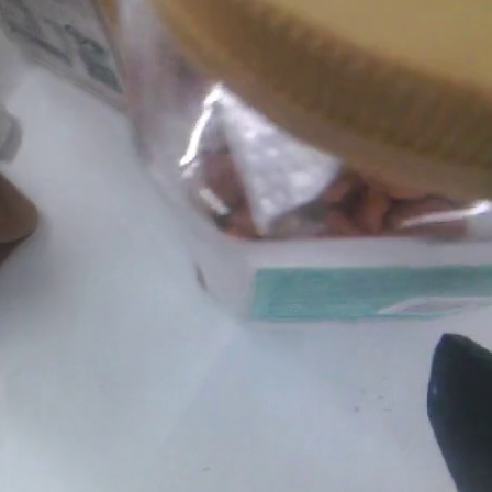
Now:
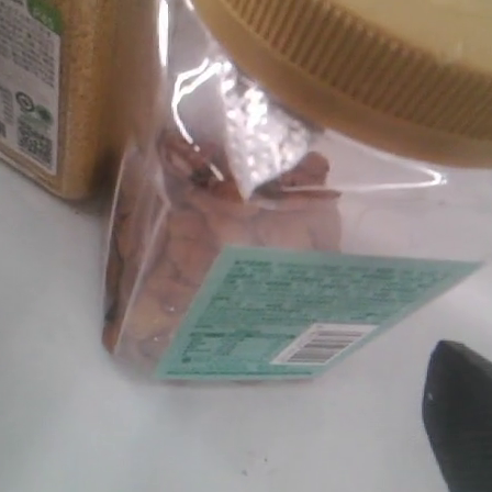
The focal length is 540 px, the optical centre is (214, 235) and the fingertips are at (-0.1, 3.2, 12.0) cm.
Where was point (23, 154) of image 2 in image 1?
[95, 83]
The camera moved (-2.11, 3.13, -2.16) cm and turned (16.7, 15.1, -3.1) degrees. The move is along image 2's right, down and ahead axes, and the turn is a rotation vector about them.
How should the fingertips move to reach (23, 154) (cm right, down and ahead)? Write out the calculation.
Match in image 1: (95, 83)
Lens distortion: small
Corrected for the turn = (95, 83) rotated by (-16.7, -15.1, 3.1) degrees = (-55, 228)
Disparity in x = -55 - 23 = -78 px
Pixels from centre = -55 - 214 = -269 px
Depth = (focal length × move right - pixels from centre × move ahead) / disparity = (540 × (-2.11) - (-269) × (-2.16)) / (-78) = (-1139.4 - 581.04) / (-78) = -1720.44 / (-78) = 22.1 cm
Right of the camera = (x - centre x) × depth / focal length = (23 - 214) × 22.1 / 540 = -7.8 cm
Down from the camera = (y - centre y) × depth / focal length = (154 - 235) × 22.1 / 540 = -3.3 cm
From the fingertips = (right, down, depth) - fingertips = (-7.8, -3.3, 22.1) - (-0.1, 3.2, 12.0) = (-7.7, -6.5, 10.1) cm
If I closed now, would that point be between the fingertips? no
